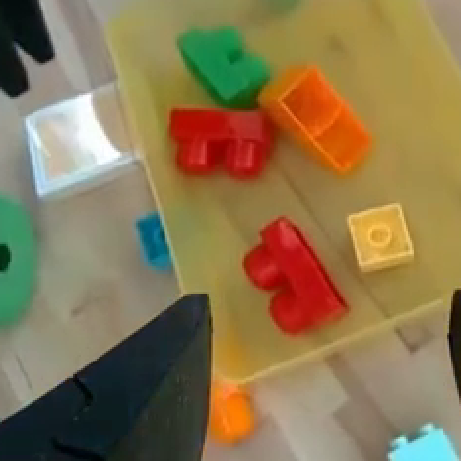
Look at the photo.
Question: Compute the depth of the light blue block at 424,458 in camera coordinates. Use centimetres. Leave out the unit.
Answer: 32.4

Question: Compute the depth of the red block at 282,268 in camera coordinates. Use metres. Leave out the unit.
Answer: 0.370

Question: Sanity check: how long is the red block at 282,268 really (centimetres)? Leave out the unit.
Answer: 6.3

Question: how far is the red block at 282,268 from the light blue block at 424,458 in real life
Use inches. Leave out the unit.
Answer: 4.9

